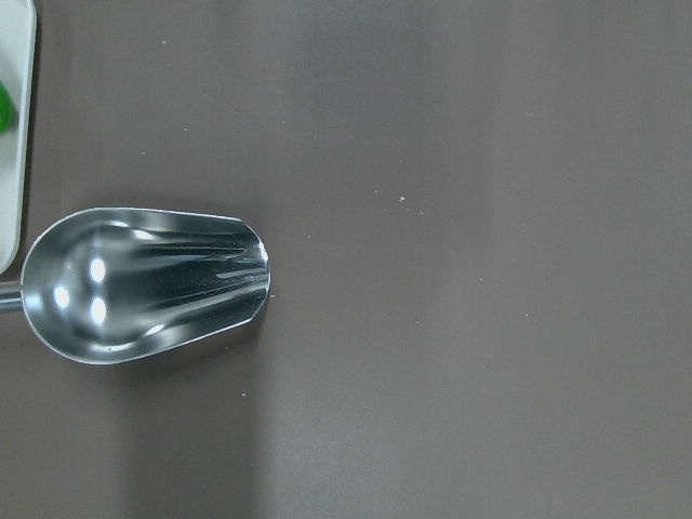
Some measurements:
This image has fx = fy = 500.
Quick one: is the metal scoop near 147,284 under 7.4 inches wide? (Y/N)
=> Y.
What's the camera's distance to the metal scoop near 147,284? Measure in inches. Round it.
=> 13
